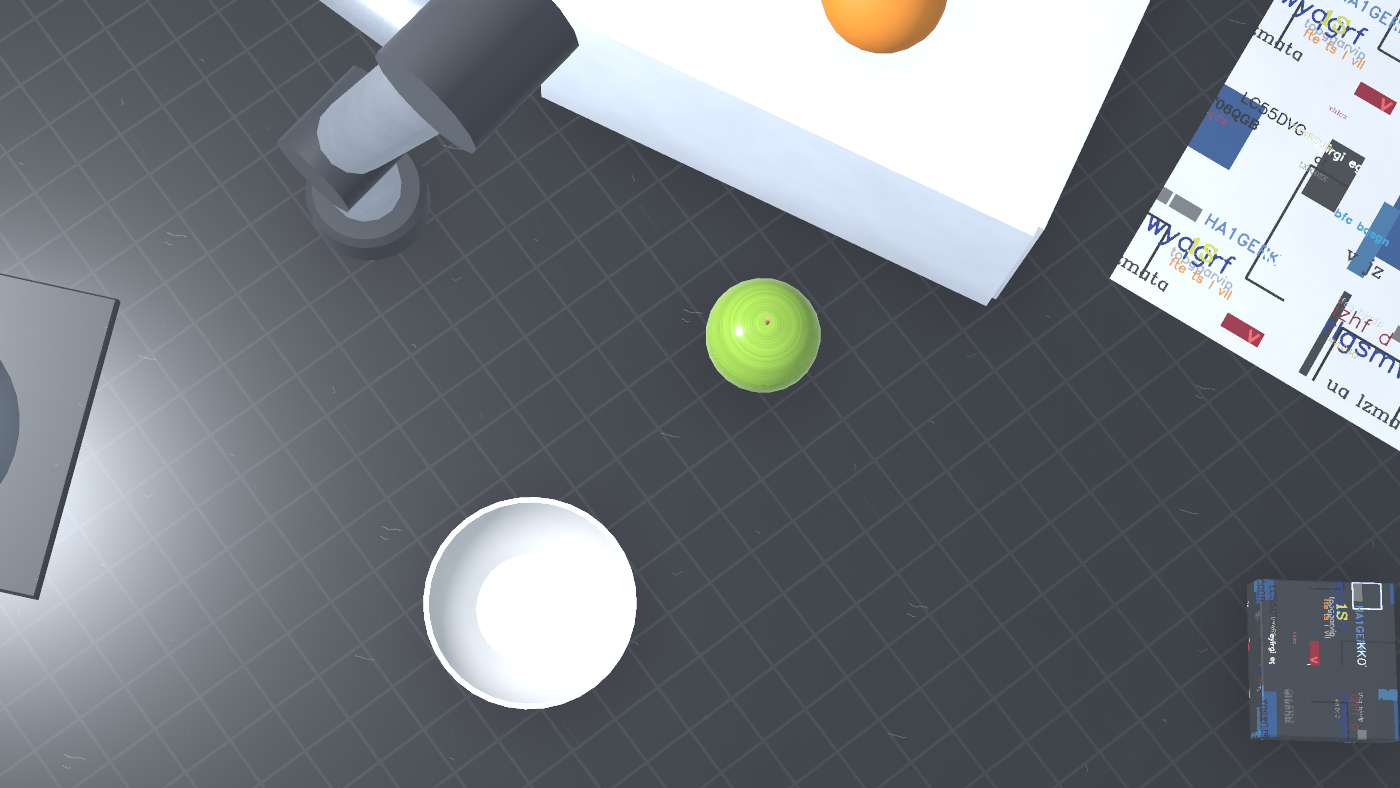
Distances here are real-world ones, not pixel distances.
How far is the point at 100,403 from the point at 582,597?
0.297m

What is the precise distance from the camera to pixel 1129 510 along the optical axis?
4.461 feet

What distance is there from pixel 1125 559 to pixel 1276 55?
324mm

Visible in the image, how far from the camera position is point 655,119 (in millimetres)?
1337

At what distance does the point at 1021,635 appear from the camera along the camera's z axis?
134.2 centimetres

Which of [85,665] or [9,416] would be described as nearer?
[9,416]

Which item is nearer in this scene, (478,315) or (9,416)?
(9,416)

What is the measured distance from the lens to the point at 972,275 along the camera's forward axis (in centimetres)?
133.9

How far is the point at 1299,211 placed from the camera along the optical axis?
1.402 meters

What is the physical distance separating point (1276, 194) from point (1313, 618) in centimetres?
25.8

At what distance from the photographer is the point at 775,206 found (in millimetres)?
1387

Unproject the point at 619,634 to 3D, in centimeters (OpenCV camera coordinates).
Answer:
(-4.5, 13.3, 130.4)

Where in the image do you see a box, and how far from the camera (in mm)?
[1322, 661], 1319 mm

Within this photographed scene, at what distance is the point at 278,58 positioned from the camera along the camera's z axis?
1392mm

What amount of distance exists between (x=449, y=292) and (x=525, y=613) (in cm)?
19.3

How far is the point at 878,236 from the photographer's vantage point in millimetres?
1351

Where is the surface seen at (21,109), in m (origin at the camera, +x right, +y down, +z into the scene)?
(-0.397, -0.167, 1.378)
